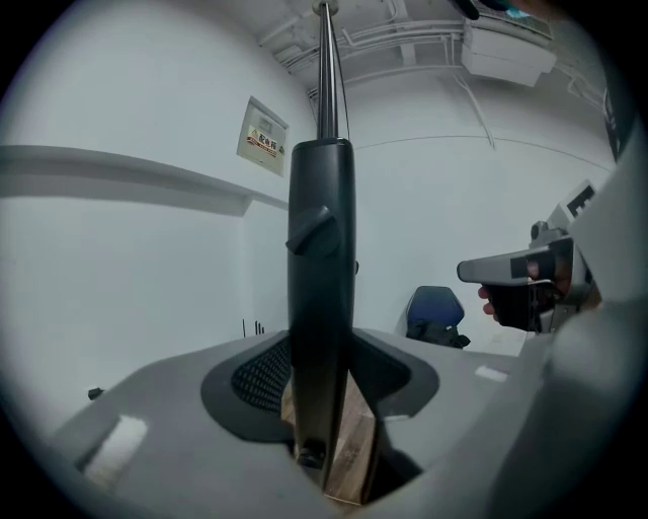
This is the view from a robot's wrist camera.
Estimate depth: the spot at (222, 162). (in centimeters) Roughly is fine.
66
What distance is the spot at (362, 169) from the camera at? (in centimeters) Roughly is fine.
132
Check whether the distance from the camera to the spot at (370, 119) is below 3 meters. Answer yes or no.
yes
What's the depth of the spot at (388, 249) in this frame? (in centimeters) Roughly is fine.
128
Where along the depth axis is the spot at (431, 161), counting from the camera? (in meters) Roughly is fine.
1.04
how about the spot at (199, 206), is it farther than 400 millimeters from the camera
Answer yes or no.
yes
